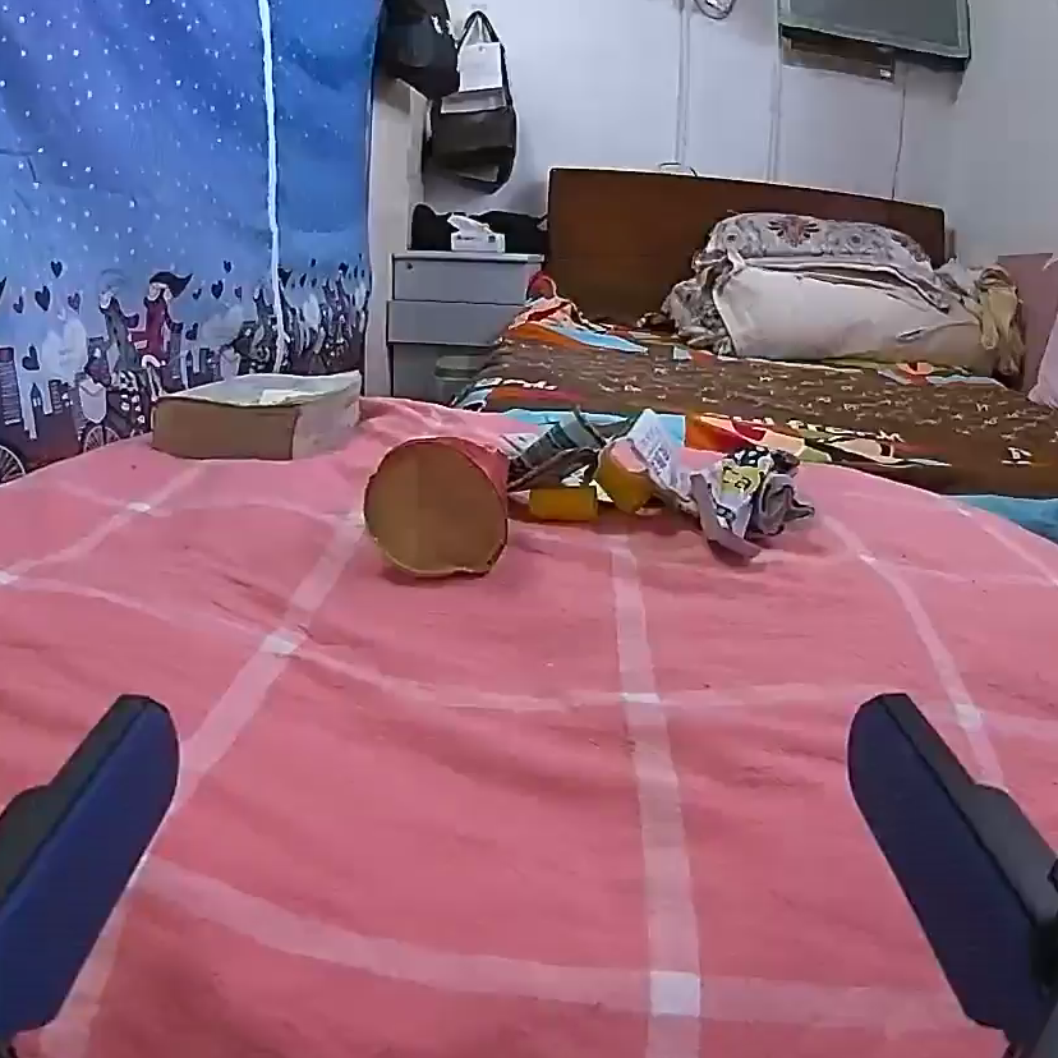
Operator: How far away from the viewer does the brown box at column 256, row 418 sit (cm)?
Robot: The brown box at column 256, row 418 sits about 40.6 centimeters away.
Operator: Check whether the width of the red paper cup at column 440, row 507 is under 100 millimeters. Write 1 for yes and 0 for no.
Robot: 1
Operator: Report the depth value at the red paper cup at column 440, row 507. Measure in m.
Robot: Roughly 0.275 meters.
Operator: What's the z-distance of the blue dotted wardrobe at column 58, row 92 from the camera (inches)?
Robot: That's 27.8 inches.
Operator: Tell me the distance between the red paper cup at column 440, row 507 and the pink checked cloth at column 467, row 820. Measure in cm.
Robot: That's roughly 13.3 centimeters.
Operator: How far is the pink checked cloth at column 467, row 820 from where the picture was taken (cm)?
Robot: That's 16.0 centimeters.
